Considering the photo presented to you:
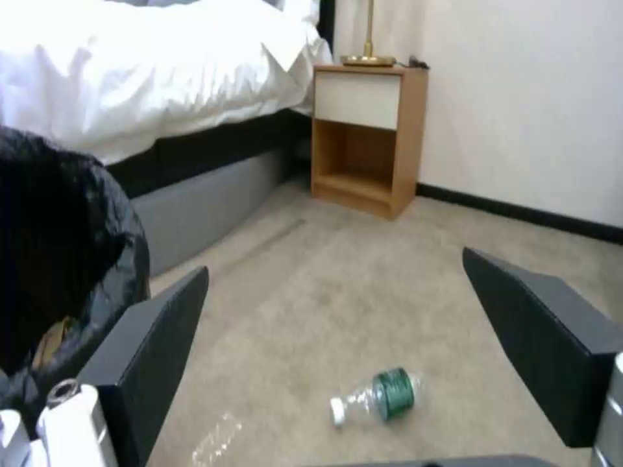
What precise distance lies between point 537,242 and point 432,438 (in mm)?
895

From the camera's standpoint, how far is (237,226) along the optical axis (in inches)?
47.38

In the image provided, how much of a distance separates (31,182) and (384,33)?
1415 millimetres

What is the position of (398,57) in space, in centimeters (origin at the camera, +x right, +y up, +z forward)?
(39.3, 58.0, 143.0)

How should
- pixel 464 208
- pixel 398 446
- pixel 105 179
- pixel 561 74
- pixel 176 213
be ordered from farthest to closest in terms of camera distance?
pixel 464 208 > pixel 561 74 > pixel 176 213 > pixel 398 446 > pixel 105 179

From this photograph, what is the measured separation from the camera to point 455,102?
1.34 meters

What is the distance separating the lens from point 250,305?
2.732ft

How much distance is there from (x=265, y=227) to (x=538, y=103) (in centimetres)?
108.2

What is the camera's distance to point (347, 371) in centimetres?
66.6

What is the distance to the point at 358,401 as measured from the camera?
566 mm

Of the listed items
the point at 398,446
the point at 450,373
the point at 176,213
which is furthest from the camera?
the point at 176,213

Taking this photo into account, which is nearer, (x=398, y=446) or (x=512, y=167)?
(x=398, y=446)

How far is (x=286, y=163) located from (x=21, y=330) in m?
1.32

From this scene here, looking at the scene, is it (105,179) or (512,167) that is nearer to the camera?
(105,179)

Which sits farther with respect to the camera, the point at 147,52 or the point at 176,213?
the point at 176,213

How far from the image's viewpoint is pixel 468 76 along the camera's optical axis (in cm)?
129.3

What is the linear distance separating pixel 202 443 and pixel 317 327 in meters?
0.32

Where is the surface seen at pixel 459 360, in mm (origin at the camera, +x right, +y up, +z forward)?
(325, -215, 695)

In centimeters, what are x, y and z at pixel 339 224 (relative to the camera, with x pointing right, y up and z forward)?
(11.1, 1.4, 124.9)

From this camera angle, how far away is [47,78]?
2.006 feet

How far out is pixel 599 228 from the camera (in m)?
1.17

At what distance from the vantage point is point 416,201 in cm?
145.2

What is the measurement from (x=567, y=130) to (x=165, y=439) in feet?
4.72
